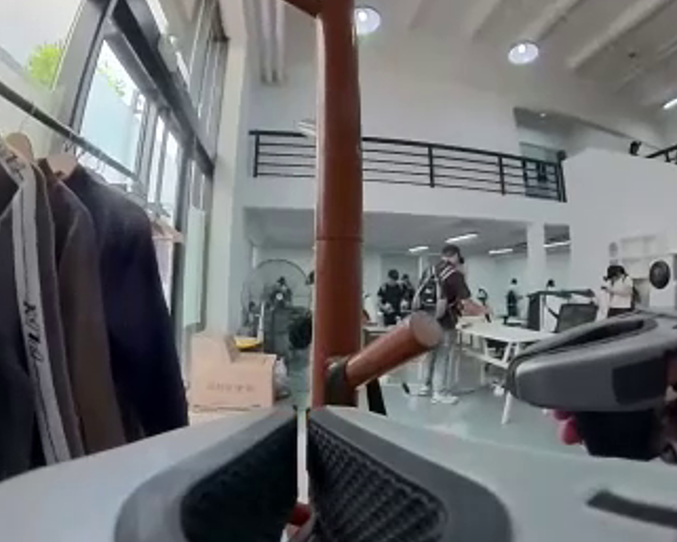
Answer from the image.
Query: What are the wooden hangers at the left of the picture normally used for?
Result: Hanging up clothes
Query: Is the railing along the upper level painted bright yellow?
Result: No, the railing is black.
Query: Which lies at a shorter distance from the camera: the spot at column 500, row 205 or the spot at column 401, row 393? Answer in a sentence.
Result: For the spot at column 500, row 205 versus the spot at column 401, row 393, closer to the camera is the spot at column 401, row 393.
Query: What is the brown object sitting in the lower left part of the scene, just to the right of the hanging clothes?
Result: A cardboard box
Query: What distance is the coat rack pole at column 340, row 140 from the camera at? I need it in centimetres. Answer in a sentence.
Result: The distance from the camera to the coat rack pole at column 340, row 140 comes out to 20 cm.
